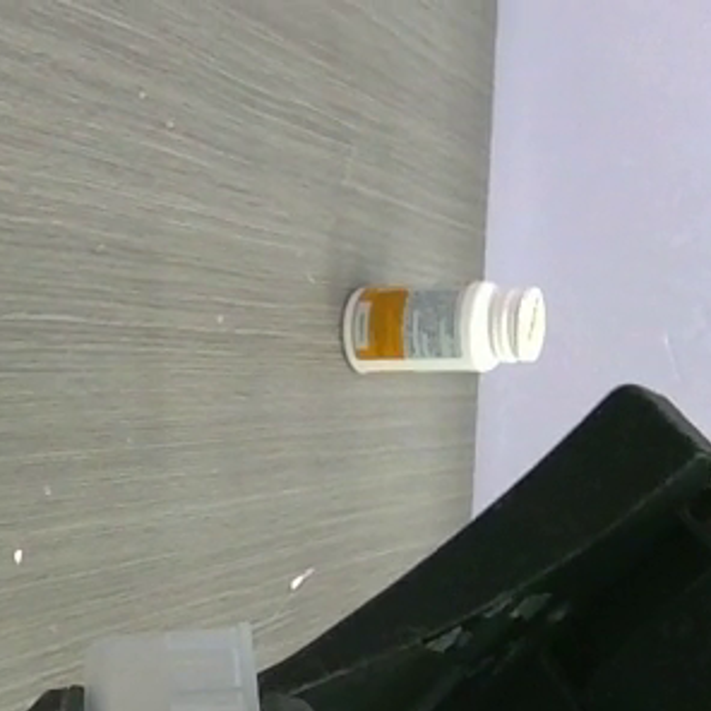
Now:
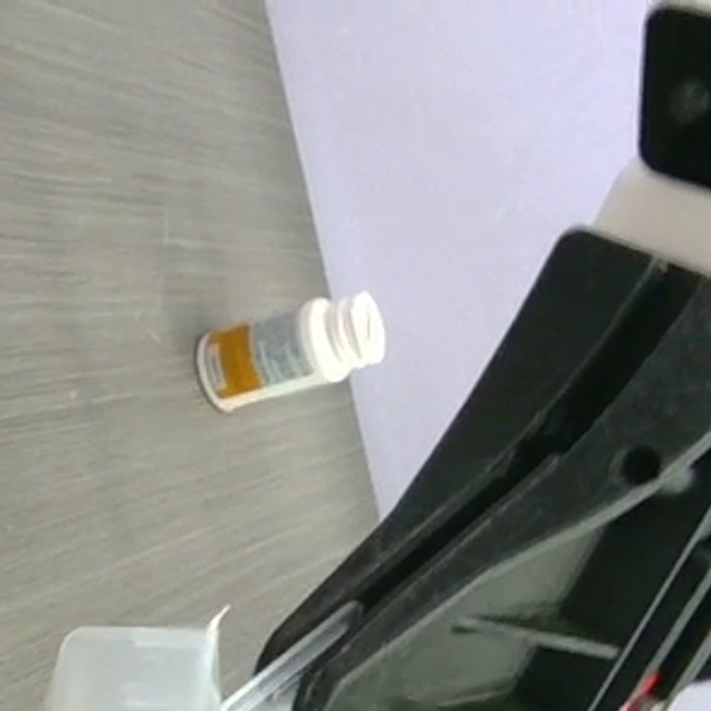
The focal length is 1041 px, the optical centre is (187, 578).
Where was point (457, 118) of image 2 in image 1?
[667, 126]
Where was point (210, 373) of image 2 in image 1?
[354, 330]
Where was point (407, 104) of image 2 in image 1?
[618, 98]
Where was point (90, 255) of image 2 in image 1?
[270, 178]
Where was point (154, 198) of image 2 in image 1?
[345, 133]
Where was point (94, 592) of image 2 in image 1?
[192, 525]
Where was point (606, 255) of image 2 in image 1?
moved
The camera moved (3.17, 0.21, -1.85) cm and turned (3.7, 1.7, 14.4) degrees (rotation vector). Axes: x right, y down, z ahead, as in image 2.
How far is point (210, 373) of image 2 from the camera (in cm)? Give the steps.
In image 1: (354, 330)
Lens distortion: small
Without the rotation = (354, 330) rotated by (-3.7, -1.7, -14.4) degrees = (263, 371)
Disparity in x = 263 − 210 = 53 px
Pixels from centre = 263 − 187 = 76 px
Depth = (focal length × move right − pixels from centre × move ahead) / disparity = (1041 × 3.17 − 76 × (-1.85)) / 53 = (3299.97 − (-140.6)) / 53 = 3440.57 / 53 = 64.9 cm
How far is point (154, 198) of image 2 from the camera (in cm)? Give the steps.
In image 1: (345, 133)
Lens distortion: small
Without the rotation = (345, 133) rotated by (-3.7, -1.7, -14.4) degrees = (206, 190)
Disparity in x = 206 − 154 = 52 px
Pixels from centre = 206 − 187 = 19 px
Depth = (focal length × move right − pixels from centre × move ahead) / disparity = (1041 × 3.17 − 19 × (-1.85)) / 52 = (3299.97 − (-35.15)) / 52 = 3335.12 / 52 = 64.1 cm
